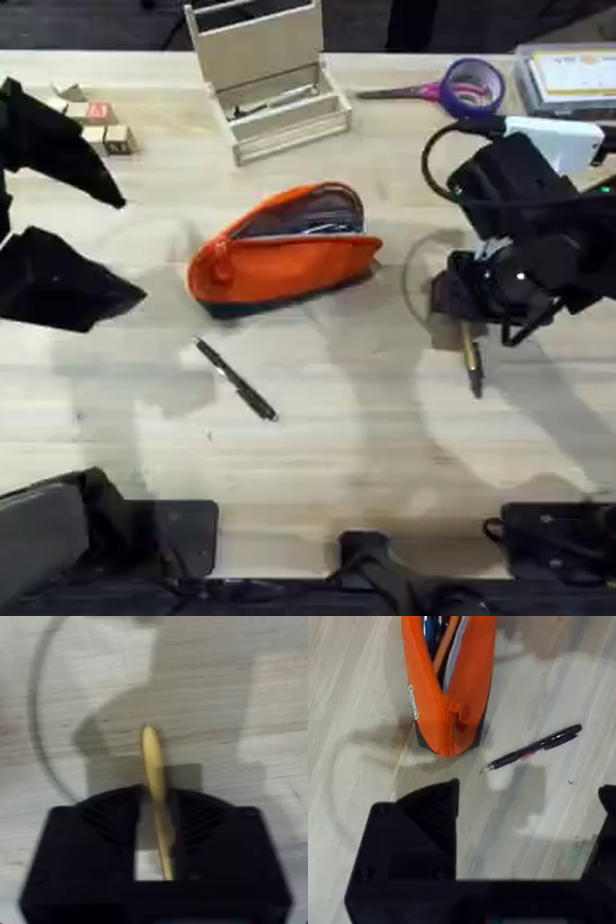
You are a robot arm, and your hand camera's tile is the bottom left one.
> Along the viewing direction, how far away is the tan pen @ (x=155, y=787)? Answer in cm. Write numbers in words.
Twenty centimetres
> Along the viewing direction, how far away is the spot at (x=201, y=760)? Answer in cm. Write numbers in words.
Twenty centimetres
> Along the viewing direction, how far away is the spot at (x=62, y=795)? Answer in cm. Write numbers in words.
Twenty-one centimetres
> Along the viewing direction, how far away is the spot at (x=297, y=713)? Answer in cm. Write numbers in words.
Nineteen centimetres
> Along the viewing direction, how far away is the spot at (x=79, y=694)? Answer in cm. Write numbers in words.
Eighteen centimetres
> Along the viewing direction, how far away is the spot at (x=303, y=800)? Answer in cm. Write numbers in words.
Twenty-one centimetres
